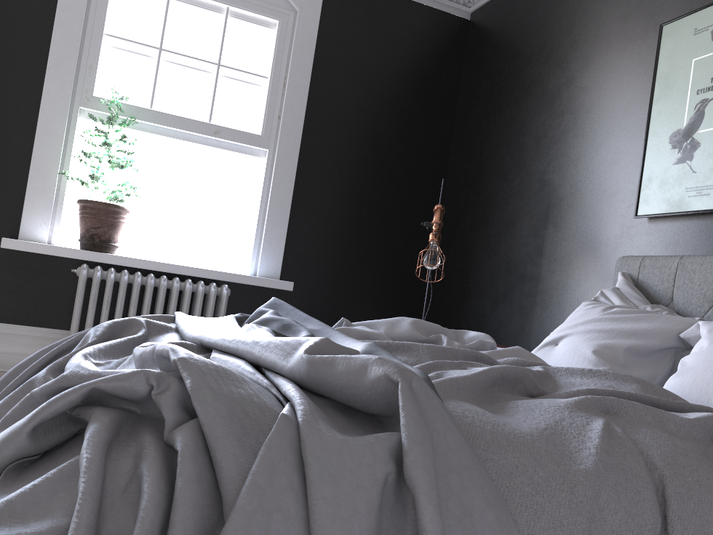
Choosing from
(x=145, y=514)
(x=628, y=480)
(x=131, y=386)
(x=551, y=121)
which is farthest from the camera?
(x=551, y=121)

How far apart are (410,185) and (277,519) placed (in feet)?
16.0

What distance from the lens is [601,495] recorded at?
1179 millimetres

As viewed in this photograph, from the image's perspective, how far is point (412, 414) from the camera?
3.16 feet

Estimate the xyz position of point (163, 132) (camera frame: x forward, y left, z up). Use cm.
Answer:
(480, 143, 100)

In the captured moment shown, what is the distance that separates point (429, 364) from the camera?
189 centimetres

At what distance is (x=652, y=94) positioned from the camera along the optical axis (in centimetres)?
353

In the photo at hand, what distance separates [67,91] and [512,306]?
343 centimetres

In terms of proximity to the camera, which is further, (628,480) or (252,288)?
(252,288)

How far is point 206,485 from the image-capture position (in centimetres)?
89

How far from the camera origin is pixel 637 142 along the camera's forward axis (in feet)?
12.0

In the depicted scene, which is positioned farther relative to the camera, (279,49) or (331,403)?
(279,49)

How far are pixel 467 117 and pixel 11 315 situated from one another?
3870mm

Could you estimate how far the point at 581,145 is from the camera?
13.4ft

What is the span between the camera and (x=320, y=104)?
529 cm

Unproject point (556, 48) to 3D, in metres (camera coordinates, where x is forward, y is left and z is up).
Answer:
(4.50, -1.39, 1.52)

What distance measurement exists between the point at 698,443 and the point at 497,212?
351cm

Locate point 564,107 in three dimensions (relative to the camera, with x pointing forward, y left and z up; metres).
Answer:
(4.31, -1.39, 1.07)

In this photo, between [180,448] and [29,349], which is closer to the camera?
[180,448]

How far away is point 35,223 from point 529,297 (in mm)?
3398

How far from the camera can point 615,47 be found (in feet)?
13.0

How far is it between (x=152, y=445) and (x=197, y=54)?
442cm

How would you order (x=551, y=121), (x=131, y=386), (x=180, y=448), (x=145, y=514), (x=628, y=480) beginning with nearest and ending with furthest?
(x=145, y=514) < (x=180, y=448) < (x=131, y=386) < (x=628, y=480) < (x=551, y=121)
